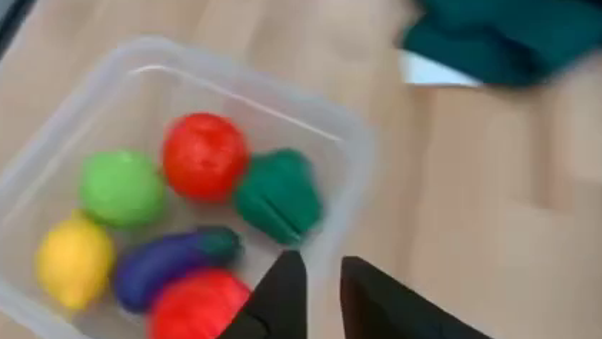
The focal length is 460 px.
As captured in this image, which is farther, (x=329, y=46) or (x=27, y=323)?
(x=329, y=46)

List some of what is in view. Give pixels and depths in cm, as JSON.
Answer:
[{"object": "tupperware", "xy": [152, 50], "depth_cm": 26.8}]

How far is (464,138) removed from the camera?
319mm

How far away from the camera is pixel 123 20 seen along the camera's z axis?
1.230ft

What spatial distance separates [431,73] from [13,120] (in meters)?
0.306

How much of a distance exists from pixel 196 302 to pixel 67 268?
7.7 cm

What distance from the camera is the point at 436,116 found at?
32.8cm

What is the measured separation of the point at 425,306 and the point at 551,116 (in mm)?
294

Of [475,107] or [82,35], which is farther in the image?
[82,35]

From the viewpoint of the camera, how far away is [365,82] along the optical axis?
34.3cm

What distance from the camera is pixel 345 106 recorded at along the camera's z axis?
333mm

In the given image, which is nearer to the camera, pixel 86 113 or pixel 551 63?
pixel 86 113

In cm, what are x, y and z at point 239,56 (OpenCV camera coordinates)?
(-4.7, -8.5, 35.5)

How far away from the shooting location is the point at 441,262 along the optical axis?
278 mm

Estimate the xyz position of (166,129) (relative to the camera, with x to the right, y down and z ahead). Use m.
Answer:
(-0.094, -0.028, 0.320)

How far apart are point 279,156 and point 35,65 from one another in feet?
0.757

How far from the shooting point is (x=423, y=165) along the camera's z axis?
1.017 ft

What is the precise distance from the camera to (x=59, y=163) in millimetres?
250
